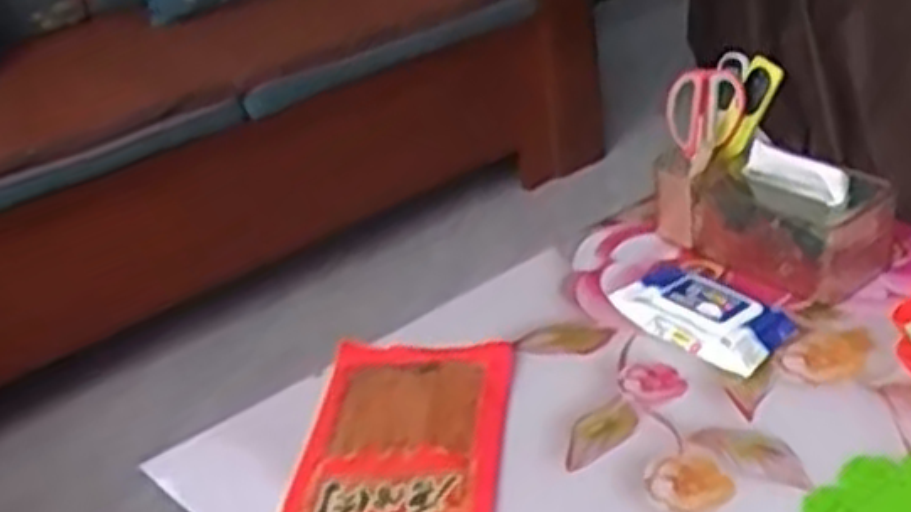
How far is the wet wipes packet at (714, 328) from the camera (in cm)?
106.1
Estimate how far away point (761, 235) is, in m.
1.105
